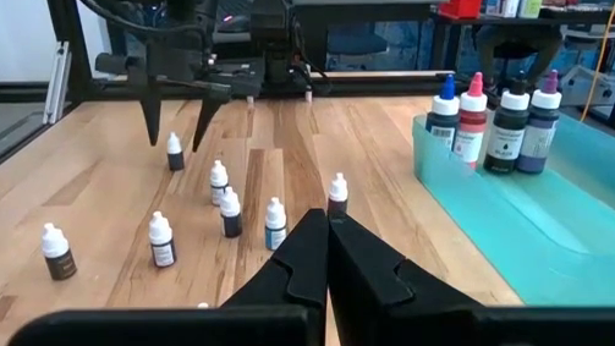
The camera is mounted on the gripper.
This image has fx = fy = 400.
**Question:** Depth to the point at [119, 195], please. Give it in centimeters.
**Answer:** 43.0 cm

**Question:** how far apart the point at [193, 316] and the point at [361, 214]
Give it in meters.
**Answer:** 0.378 m

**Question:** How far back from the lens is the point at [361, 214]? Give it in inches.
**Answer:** 16.0 in

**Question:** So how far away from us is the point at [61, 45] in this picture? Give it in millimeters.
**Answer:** 647 mm

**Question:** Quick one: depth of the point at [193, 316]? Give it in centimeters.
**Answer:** 3.4 cm

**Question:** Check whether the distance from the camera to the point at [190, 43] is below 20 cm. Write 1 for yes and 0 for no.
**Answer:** 0

